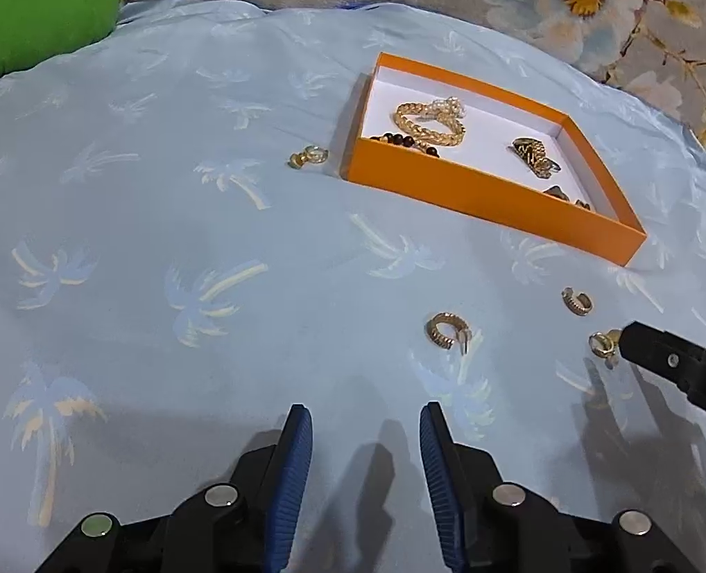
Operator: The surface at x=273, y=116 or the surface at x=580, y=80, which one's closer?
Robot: the surface at x=273, y=116
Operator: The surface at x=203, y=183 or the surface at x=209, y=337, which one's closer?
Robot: the surface at x=209, y=337
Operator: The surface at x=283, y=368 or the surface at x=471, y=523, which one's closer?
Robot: the surface at x=471, y=523
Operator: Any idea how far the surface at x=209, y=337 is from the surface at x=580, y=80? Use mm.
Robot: 563 mm
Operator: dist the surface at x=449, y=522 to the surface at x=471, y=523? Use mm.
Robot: 7 mm
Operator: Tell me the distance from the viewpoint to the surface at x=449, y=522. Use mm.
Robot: 76 mm
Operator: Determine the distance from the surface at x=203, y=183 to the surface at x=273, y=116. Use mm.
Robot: 103 mm
